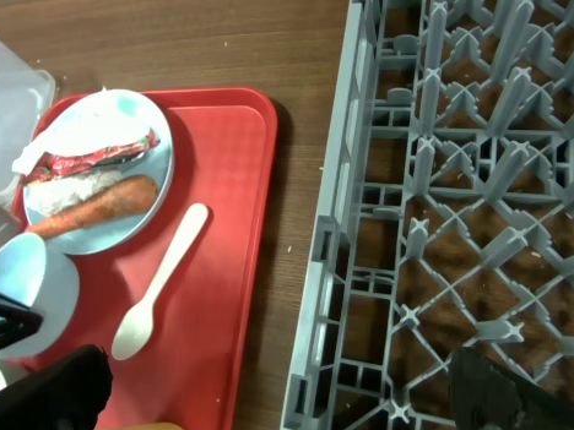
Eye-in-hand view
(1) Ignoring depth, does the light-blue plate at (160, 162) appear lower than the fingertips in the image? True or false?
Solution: False.
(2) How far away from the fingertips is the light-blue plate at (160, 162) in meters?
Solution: About 0.337 m straight-line.
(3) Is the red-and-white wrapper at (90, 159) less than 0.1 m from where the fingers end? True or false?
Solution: false
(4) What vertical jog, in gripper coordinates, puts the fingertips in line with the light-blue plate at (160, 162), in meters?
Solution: The up/down move of the end effector in its own frame that lines it up with the light-blue plate at (160, 162) is 0.042 m down.
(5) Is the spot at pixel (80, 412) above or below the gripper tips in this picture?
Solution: In the picture, the spot at pixel (80, 412) is below the gripper tips.
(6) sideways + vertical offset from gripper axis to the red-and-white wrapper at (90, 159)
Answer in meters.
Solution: Move the gripper 0.187 m left and 0.039 m down.
